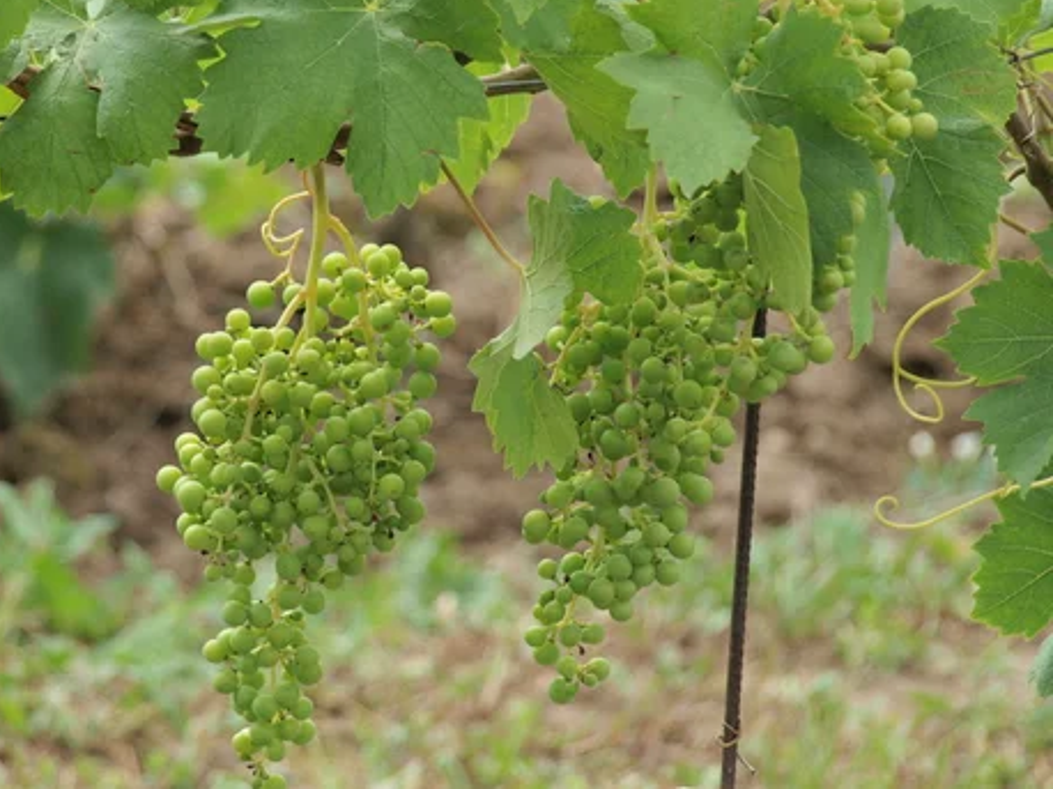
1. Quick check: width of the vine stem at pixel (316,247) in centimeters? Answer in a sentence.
The physical width of the vine stem at pixel (316,247) comes out to 0.4 cm.
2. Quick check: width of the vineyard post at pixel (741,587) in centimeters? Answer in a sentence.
The physical width of the vineyard post at pixel (741,587) comes out to 0.7 cm.
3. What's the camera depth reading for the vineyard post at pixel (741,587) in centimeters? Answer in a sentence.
The distance from the camera to the vineyard post at pixel (741,587) is 114.2 cm.
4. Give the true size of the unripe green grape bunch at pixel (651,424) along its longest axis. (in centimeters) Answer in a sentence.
The longest visible dimension of the unripe green grape bunch at pixel (651,424) is 19.4 cm.
